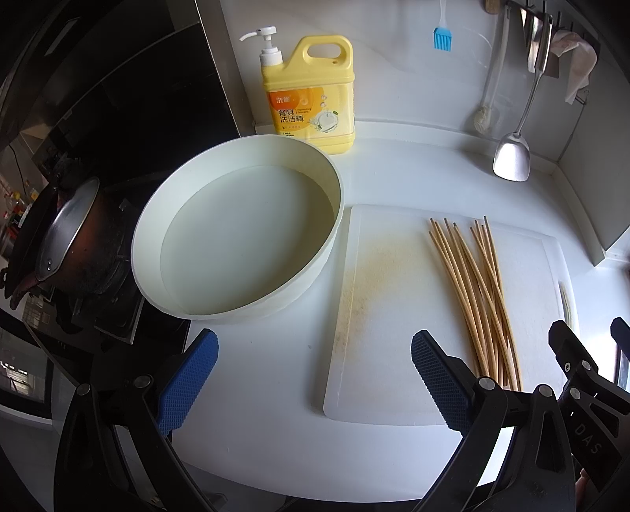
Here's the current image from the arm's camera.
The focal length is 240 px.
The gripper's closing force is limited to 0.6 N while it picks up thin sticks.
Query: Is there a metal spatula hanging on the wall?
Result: Yes, a metal spatula is hanging on the wall.
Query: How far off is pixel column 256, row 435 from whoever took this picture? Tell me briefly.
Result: It's roughly 21.0 cm from the lens.
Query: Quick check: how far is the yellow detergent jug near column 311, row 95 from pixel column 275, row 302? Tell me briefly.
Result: ~29.8 cm
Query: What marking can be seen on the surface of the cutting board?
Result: Yellowish-brown stains
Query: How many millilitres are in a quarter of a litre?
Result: There are 250 millilitres in a quarter of a litre.
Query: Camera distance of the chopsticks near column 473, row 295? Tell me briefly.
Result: Maybe 24.1 cm.
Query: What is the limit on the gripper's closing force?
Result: The closing force is limited to 0.6 N.
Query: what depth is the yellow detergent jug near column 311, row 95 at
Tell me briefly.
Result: I'd estimate 29.7 cm.
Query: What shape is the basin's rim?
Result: The basin's rim is round.
